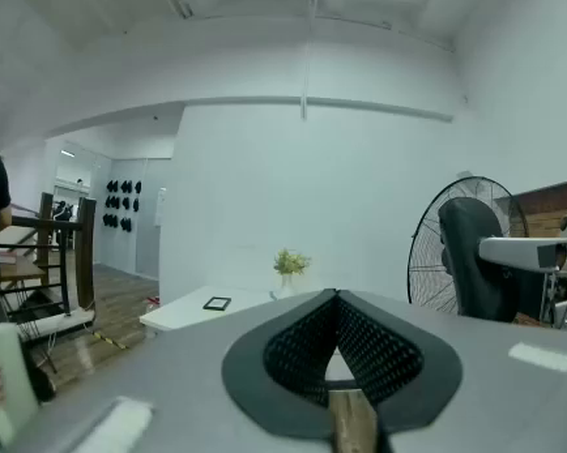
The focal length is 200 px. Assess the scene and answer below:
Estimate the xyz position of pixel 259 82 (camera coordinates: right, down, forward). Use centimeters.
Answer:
(-23.7, -108.8, 131.4)

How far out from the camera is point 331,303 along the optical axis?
0.102 m

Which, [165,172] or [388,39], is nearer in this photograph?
[388,39]

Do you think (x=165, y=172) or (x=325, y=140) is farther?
(x=165, y=172)

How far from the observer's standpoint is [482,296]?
0.379 feet

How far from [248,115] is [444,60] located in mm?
1893

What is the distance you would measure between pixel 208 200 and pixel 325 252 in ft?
2.901

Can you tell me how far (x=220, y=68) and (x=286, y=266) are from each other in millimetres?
1668

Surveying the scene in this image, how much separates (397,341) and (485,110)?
1895 millimetres

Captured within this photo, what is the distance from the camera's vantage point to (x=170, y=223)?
1450 mm

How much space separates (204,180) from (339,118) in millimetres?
1077

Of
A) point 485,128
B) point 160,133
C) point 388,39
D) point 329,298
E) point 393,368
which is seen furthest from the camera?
point 160,133

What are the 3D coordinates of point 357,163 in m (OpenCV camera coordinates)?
(0.492, -0.427, 1.227)

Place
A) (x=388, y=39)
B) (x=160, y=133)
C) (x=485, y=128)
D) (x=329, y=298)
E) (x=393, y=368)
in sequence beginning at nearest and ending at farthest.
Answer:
1. (x=393, y=368)
2. (x=329, y=298)
3. (x=485, y=128)
4. (x=388, y=39)
5. (x=160, y=133)

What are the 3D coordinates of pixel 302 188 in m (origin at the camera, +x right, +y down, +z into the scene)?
(0.121, -0.250, 1.288)

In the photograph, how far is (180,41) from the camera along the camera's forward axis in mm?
1492

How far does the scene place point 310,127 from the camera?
1.290 m

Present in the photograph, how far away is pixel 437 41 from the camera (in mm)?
1026

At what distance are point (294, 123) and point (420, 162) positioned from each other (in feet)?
3.195

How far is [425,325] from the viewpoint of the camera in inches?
2.52

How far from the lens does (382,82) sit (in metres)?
1.150

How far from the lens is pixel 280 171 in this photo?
4.319ft

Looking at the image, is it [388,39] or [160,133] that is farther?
[160,133]
